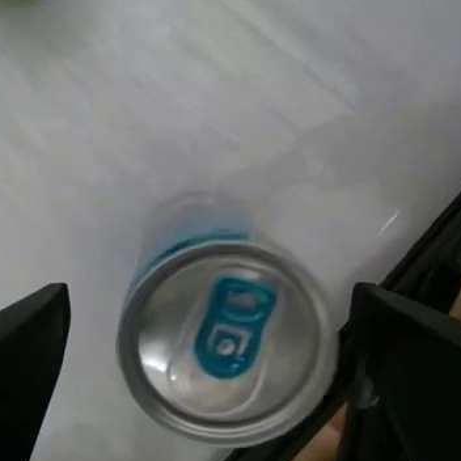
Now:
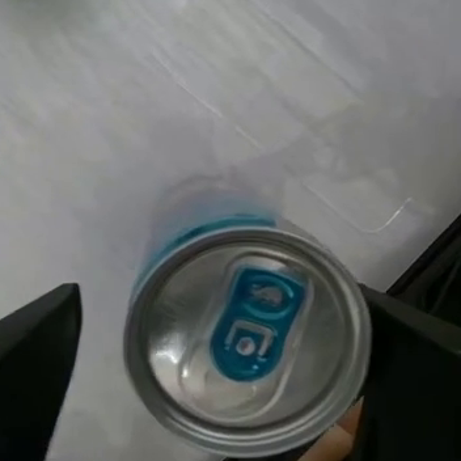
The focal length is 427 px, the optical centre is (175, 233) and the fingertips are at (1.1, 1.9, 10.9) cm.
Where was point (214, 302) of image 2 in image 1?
[197, 309]
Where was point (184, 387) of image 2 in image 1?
[172, 386]
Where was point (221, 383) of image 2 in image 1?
[206, 381]
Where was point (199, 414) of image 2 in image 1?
[188, 411]
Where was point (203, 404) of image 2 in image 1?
[191, 401]
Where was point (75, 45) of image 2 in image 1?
[69, 71]
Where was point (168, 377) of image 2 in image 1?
[158, 379]
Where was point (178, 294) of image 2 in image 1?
[165, 302]
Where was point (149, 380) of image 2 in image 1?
[141, 381]
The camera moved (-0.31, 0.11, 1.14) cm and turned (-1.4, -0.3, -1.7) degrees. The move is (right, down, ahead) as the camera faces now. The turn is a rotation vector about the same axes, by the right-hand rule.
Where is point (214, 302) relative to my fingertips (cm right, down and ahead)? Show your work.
Same point in image 1: (197, 309)
Lens distortion: small
With the camera's turn undone = (197, 309) rotated by (1.4, 0.3, 1.7) degrees = (197, 299)
Parallax in x = 197 - 214 = -17 px
Pixels from centre = 197 - 175 = 22 px
Depth = (focal length * move right - pixels from centre * move ahead) / parallax = (427 * (-0.31) - 22 * 1.14) / (-17) = (-132.37 - 25.08) / (-17) = -157.45 / (-17) = 9.3 cm
Right of the camera = (x - centre x) * depth / focal length = (214 - 175) * 9.3 / 427 = 0.8 cm
Down from the camera = (y - centre y) * depth / focal length = (302 - 233) * 9.3 / 427 = 1.5 cm
Offset = (right, down, depth) - fingertips = (0.8, 1.5, 9.3) - (1.1, 1.9, 10.9) = (-0.3, -0.4, -1.6) cm
Would the fingertips close on that exact spot? yes
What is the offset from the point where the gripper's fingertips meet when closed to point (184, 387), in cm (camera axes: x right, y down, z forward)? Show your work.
Same point in image 1: (172, 386)
Lens distortion: small
With the camera's turn undone = (172, 386) rotated by (1.4, 0.3, 1.7) degrees = (170, 374)
Parallax in x = 170 - 184 = -14 px
Pixels from centre = 170 - 175 = -5 px
Depth = (focal length * move right - pixels from centre * move ahead) / parallax = (427 * (-0.31) - (-5) * 1.14) / (-14) = (-132.37 - (-5.7)) / (-14) = -126.67 / (-14) = 9.0 cm
Right of the camera = (x - centre x) * depth / focal length = (184 - 175) * 9.0 / 427 = 0.2 cm
Down from the camera = (y - centre y) * depth / focal length = (387 - 233) * 9.0 / 427 = 3.2 cm
Offset = (right, down, depth) - fingertips = (0.2, 3.2, 9.0) - (1.1, 1.9, 10.9) = (-0.9, 1.3, -1.9) cm
Would the fingertips close on that exact spot? yes
